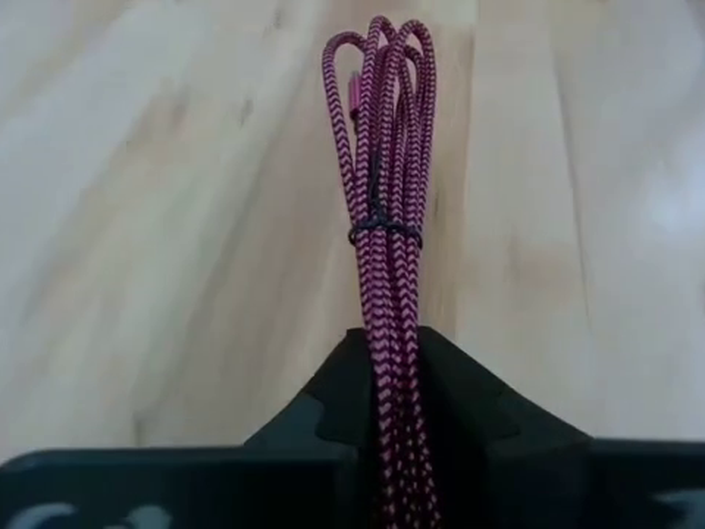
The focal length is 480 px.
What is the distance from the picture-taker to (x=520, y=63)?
0.776ft

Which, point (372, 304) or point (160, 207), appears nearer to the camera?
point (372, 304)

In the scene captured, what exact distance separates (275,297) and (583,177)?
133mm

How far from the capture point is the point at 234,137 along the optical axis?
180 millimetres

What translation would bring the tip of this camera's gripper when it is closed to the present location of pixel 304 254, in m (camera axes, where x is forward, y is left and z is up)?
(0.042, 0.023, 0.023)

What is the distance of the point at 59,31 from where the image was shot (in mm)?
206

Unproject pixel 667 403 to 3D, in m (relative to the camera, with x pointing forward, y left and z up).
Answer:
(0.136, -0.090, -0.040)

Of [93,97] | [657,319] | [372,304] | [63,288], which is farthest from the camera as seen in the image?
[93,97]

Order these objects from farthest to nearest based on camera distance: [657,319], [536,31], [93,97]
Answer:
[536,31] > [93,97] > [657,319]

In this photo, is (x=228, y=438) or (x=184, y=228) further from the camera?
(x=184, y=228)

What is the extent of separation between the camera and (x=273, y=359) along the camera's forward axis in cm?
12.9

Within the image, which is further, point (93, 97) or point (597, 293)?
point (93, 97)

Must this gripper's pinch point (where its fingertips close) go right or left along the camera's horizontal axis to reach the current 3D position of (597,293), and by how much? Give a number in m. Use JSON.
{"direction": "right", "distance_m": 0.072}

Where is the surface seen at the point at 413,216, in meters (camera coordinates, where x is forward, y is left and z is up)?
(0.108, -0.014, 0.011)

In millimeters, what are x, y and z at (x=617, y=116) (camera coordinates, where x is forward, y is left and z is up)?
(220, -121, 68)

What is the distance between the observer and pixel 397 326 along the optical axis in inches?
3.69

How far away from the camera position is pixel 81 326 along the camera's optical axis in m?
0.127

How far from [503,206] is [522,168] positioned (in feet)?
0.083

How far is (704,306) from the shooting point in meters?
0.160

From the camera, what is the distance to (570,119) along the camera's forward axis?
0.700 ft

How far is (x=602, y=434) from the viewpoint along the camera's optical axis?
0.128m

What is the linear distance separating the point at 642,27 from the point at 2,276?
33.4 cm

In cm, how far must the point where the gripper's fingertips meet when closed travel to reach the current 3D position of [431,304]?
4.1

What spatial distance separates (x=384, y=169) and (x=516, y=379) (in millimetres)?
71

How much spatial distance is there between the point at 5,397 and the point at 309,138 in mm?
128

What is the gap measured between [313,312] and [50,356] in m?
0.071

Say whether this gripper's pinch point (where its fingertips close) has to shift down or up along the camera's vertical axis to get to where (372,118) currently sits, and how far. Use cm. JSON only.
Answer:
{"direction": "up", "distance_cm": 5.5}
